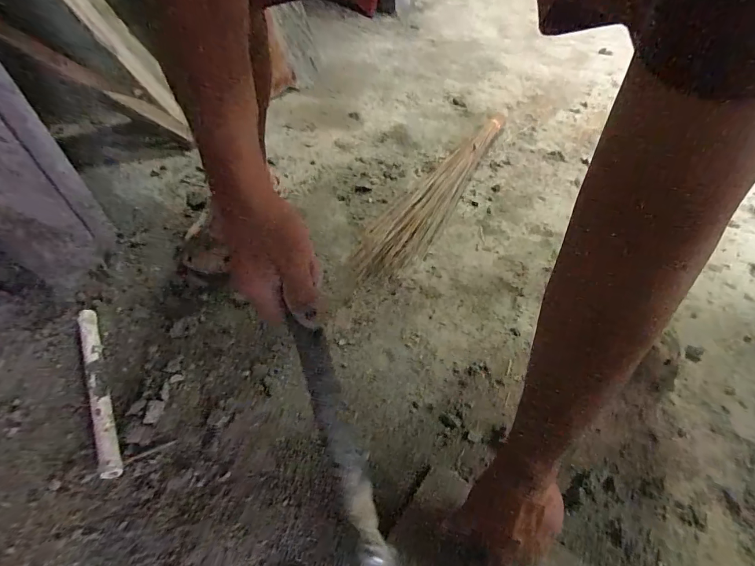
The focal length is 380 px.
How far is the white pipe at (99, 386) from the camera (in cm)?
52.3
